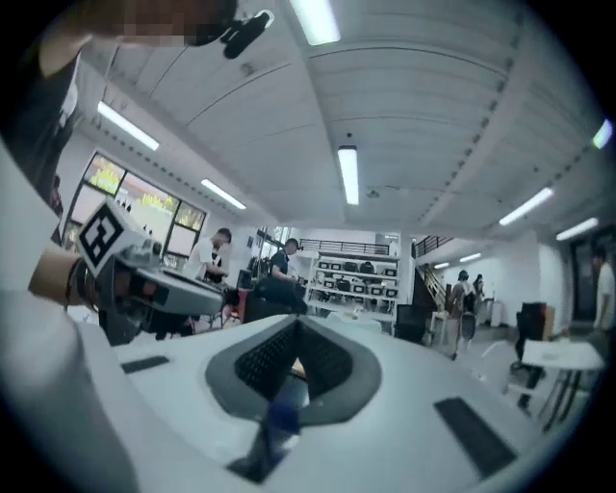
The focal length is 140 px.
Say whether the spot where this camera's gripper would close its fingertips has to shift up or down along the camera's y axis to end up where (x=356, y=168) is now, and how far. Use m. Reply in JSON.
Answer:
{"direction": "up", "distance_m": 0.974}

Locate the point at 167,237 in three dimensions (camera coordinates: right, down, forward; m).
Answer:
(-3.589, -0.226, 3.163)

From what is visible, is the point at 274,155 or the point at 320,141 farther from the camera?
the point at 274,155

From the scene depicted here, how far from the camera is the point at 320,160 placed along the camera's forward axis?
1.973 meters

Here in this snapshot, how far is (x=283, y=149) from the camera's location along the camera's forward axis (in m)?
1.885

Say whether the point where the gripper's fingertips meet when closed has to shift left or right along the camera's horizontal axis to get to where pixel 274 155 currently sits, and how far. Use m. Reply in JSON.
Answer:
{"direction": "left", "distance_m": 0.378}

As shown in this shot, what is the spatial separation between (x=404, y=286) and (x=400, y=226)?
1.449m

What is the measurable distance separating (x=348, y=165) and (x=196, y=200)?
4.086 meters

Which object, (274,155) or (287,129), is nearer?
(287,129)

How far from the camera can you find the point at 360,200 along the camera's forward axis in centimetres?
279.5

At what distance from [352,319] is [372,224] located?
2.438m

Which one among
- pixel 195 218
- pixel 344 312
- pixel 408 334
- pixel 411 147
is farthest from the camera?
pixel 195 218

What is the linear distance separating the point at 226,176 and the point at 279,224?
7.439ft

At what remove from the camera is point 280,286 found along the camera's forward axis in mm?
1128

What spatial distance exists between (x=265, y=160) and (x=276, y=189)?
81.5 centimetres

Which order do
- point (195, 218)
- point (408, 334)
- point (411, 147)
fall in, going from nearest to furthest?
point (411, 147) < point (408, 334) < point (195, 218)

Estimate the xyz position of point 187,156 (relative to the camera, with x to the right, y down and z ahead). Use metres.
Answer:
(-2.094, -1.661, 2.051)

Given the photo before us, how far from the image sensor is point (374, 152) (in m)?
1.624

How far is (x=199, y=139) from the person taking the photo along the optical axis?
1724mm

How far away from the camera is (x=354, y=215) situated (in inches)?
135.18

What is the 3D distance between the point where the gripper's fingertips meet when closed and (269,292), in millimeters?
1098

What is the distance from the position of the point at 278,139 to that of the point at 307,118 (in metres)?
0.511

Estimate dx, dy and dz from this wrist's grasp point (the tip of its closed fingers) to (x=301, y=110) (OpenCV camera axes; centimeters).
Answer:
(2.8, -154.5, 115.6)

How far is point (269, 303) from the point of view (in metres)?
1.107

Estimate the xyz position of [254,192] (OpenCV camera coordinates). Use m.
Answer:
(-1.034, -1.224, 3.141)

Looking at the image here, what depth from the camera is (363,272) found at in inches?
114.66

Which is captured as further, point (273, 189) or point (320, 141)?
point (273, 189)
